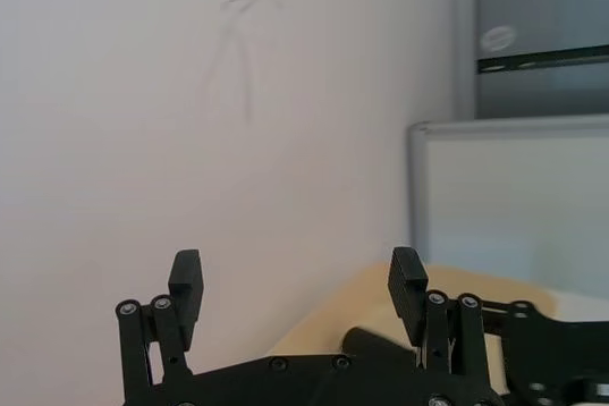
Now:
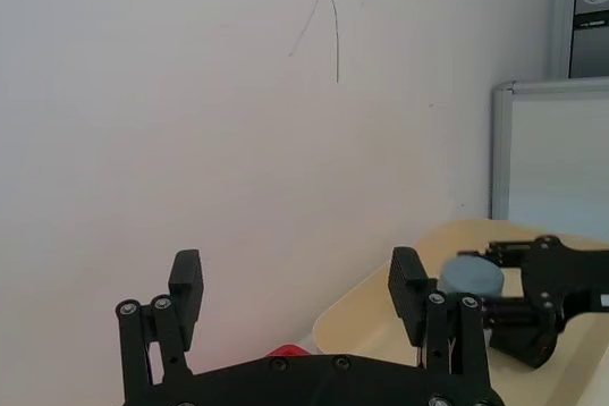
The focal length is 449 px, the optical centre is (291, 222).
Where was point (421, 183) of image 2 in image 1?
[341, 228]
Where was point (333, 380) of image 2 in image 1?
on the gripper
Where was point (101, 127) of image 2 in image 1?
out of view
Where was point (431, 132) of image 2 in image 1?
[349, 175]
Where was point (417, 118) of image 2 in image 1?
[334, 162]
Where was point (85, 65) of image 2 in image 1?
out of view
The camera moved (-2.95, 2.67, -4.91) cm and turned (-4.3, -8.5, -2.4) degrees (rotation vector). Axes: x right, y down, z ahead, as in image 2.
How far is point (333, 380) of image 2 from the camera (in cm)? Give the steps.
Same point in image 1: it moves with the camera, so can't triangulate
Estimated depth ≈ 11.8 cm
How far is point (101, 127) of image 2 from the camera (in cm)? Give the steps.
Same point in image 1: out of view, so can't triangulate
Estimated depth ≈ 35.0 cm
